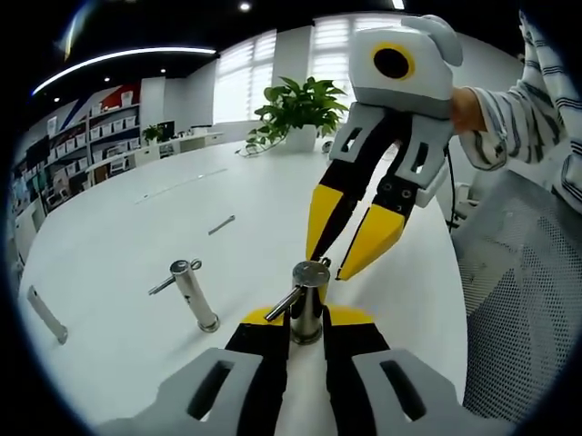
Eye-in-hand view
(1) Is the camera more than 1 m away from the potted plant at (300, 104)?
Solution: no
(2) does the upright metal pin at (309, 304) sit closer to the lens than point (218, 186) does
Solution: yes
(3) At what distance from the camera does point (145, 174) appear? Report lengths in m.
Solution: 0.507
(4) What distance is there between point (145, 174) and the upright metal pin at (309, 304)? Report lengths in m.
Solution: 0.732
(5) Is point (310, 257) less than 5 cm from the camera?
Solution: no
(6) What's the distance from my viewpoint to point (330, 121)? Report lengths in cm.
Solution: 77.8
